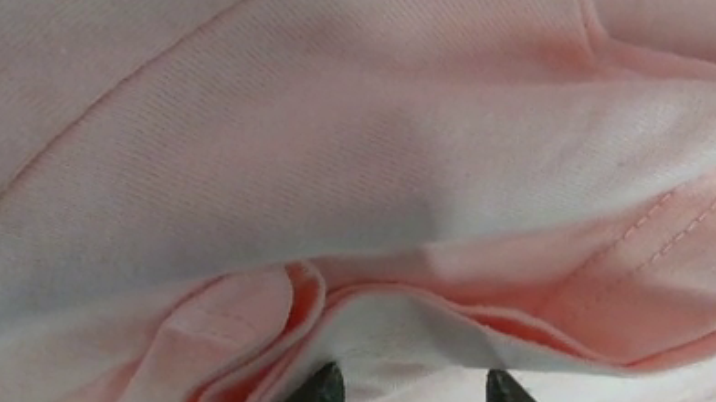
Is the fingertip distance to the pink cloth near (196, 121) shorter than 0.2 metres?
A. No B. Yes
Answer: B
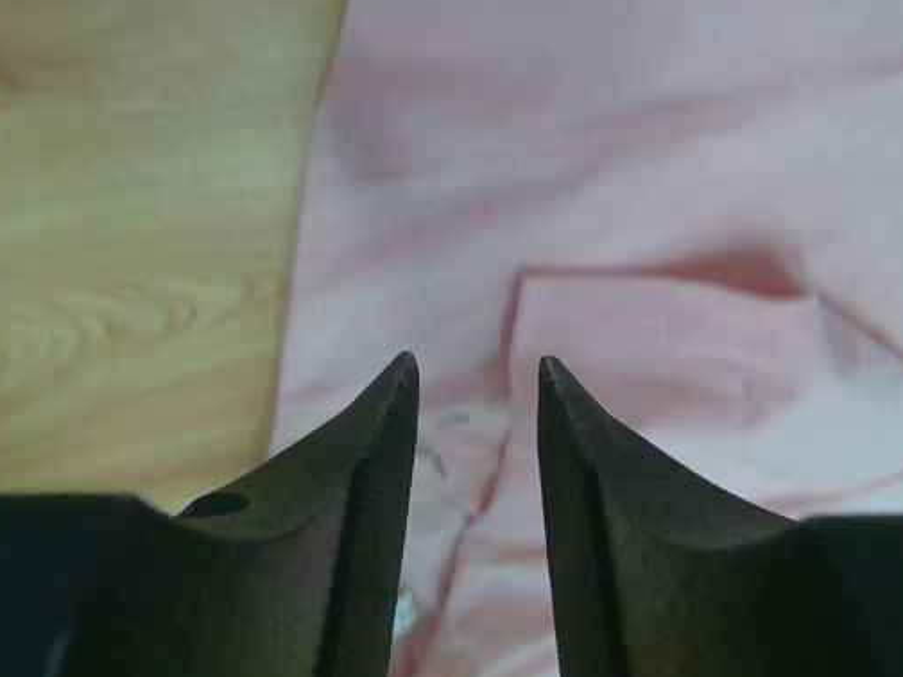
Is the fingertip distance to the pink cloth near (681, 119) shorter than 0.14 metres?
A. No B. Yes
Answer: B
